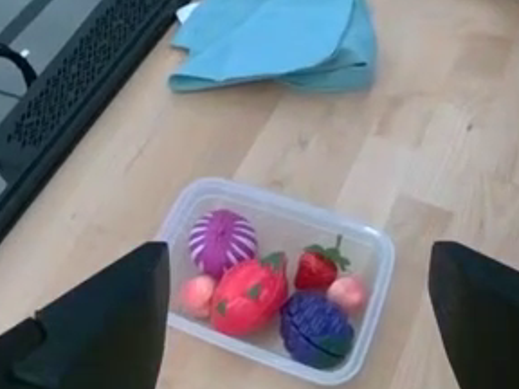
Input: Tell me the width of the purple-and-white striped ball seen at column 220, row 240 in the real world. Report lengths in inches.
Output: 2.0 inches.
Input: Which one is more distant from the lens: the strawberry seen at column 321, row 262 or the light blue cloth seen at column 276, row 27?
Output: The light blue cloth.
Input: Looking at this photo, what's the depth of the small pink fruit seen at column 345, row 292? Report lengths in inches.
Output: 17.0 inches.
